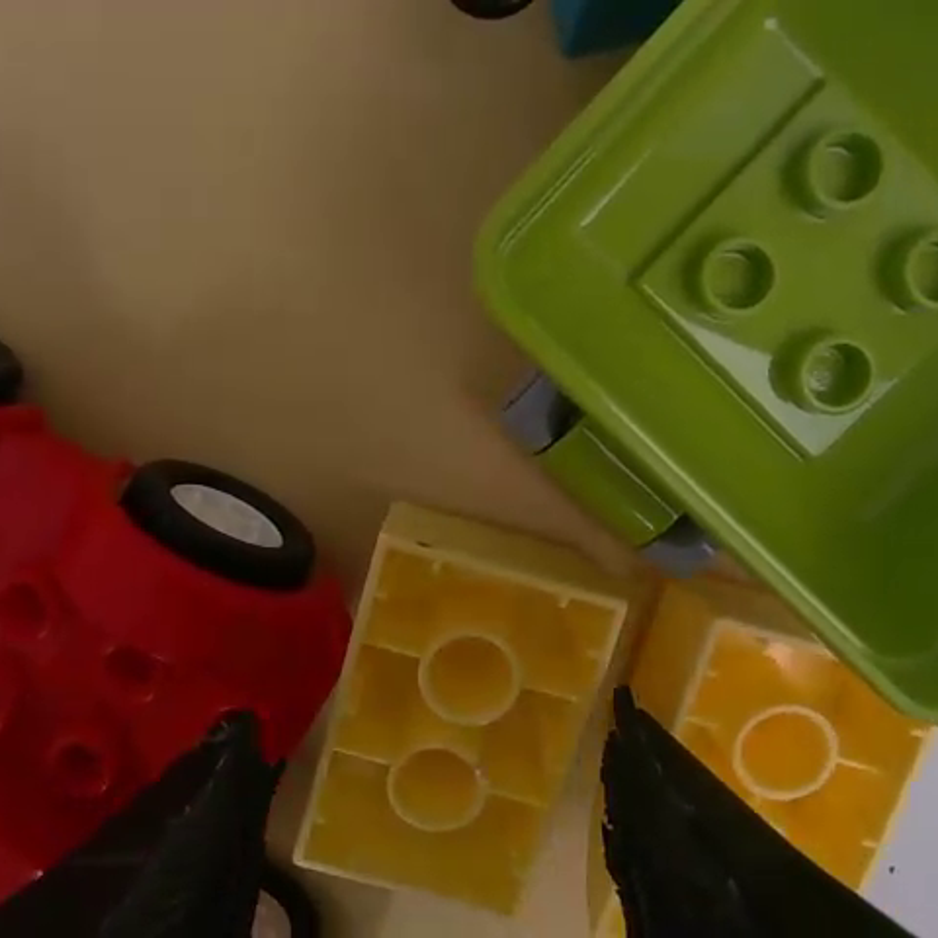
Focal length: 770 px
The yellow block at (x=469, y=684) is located 0.4in from the end effector's fingertips.
